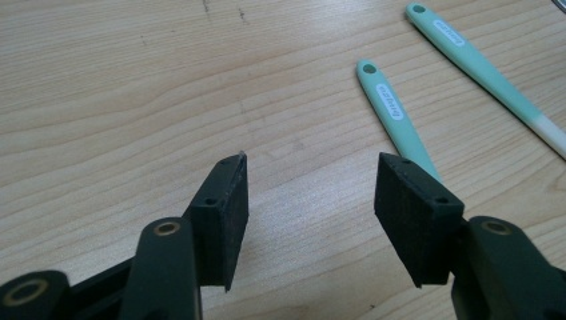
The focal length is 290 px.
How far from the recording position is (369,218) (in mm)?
135

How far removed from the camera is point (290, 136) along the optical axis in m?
0.151

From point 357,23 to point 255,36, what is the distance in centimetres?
6.7

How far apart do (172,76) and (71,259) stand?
10.2cm

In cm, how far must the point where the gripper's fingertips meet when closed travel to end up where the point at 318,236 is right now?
3.4

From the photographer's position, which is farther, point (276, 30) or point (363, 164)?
point (276, 30)

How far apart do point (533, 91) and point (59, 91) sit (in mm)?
272

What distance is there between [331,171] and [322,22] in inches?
4.11

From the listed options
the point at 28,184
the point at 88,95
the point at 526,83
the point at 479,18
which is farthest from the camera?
the point at 479,18

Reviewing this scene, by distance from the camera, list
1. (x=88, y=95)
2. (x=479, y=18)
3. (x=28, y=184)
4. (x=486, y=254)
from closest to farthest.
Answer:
(x=486, y=254), (x=28, y=184), (x=88, y=95), (x=479, y=18)

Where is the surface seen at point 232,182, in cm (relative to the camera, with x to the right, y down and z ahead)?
(-1.4, 0.6, 8.4)

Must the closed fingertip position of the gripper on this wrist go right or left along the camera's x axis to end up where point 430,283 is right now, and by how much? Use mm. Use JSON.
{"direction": "right", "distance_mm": 28}

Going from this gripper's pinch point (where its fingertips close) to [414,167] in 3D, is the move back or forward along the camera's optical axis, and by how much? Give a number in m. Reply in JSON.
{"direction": "back", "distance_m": 0.024}

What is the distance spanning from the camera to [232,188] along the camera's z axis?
81 mm

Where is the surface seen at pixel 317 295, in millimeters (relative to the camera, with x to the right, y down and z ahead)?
(15, 57, 121)

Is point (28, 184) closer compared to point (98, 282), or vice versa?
point (98, 282)

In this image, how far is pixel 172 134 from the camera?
5.82 inches

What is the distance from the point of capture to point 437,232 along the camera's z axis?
0.228 ft

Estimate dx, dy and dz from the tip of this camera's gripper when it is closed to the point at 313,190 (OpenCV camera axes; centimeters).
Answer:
(0.4, 0.8, 2.7)

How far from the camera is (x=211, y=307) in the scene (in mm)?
117

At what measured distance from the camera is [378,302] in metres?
0.121

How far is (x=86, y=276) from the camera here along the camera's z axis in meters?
0.119

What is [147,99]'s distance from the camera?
0.155 meters

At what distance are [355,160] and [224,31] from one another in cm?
11.3

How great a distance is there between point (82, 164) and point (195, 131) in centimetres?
5.6

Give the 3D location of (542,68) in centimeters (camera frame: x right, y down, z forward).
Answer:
(16.4, -5.7, 18.1)

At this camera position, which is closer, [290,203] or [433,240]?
[433,240]
